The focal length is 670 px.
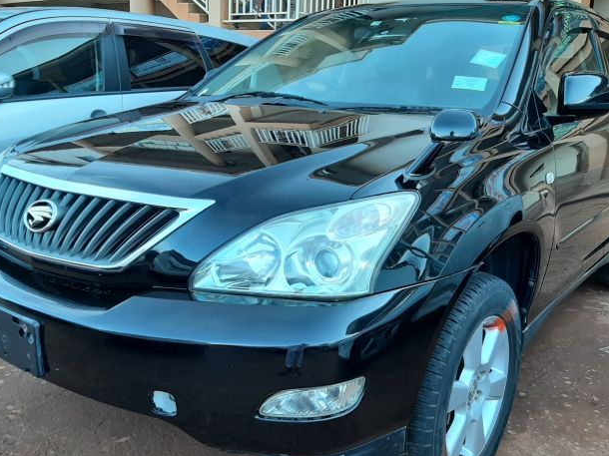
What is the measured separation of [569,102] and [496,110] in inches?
13.8

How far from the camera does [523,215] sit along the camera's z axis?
2.23 m

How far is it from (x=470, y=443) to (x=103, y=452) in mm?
1292

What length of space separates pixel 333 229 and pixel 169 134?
886mm

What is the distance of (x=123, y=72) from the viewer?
4603 mm

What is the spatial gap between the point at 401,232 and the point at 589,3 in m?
10.1

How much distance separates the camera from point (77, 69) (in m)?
4.38

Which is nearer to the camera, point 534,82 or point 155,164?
point 155,164

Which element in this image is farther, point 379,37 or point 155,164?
point 379,37

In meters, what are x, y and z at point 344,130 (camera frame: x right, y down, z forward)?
(0.14, -0.33, 2.31)

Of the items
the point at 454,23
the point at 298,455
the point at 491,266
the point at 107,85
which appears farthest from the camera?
the point at 107,85

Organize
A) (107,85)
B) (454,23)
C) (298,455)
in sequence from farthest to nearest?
(107,85) > (454,23) > (298,455)

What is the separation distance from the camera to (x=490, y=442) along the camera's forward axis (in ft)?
7.50

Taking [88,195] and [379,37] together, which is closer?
[88,195]

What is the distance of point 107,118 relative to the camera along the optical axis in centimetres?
280

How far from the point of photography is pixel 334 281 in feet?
5.58

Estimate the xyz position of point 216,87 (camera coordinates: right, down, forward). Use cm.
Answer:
(-43, -68, 329)

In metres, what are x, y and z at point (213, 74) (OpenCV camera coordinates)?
(-0.46, -0.78, 3.44)

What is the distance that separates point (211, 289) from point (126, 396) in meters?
0.38

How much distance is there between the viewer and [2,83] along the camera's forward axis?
146 inches

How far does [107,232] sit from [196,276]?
0.30m

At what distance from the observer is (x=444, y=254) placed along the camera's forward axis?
1843mm

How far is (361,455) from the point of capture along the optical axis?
1770 mm
